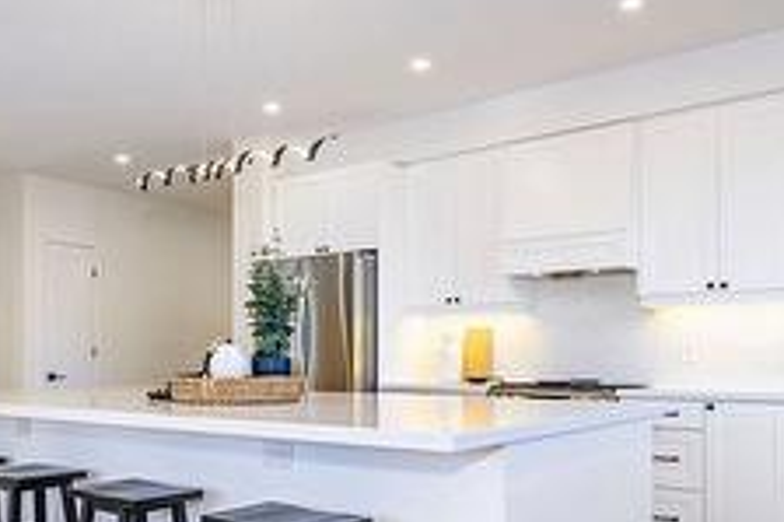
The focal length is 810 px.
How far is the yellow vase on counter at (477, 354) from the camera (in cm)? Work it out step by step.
Opposite edges: (478, 325), (478, 383)
True size ≈ 37.9 cm
Size in the image = 383 − 325 = 58 px
Depth = focal length × true size ÷ size in the image = 810 × 37.9 ÷ 58 = 529.3 cm
